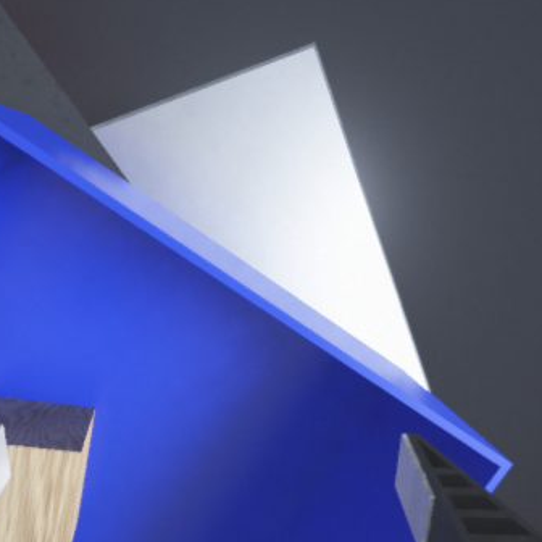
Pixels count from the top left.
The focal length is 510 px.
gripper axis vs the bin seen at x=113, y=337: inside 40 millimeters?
No.
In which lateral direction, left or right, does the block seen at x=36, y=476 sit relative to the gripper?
left
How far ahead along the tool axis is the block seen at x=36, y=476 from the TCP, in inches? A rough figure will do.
2
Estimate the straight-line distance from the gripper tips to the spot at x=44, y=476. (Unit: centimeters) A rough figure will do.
10
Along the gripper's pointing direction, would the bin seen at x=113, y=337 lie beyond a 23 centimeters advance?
No.
